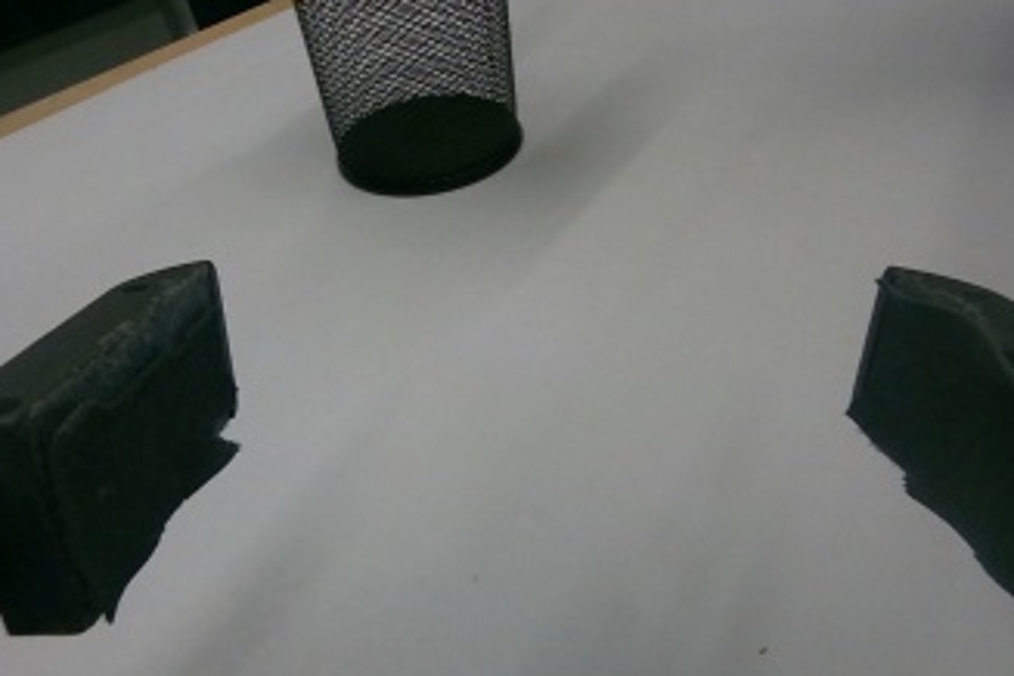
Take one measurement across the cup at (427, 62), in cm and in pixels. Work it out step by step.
Real size ≈ 7.6 cm
Opposite edges: (315, 75), (509, 54)
Apparent size = √((509 − 315)² + (75 − 54)²) = 195 px
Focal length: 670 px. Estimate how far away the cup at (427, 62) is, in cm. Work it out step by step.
Depth = focal length × real size / apparent size = 670 × 7.6 / 195 = 26.1 cm
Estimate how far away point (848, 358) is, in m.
0.18
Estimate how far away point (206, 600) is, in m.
0.15
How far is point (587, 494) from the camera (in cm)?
16.0
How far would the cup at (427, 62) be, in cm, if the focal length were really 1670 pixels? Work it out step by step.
Depth = focal length × real size / apparent size = 1670 × 7.6 / 195 = 65.1 cm
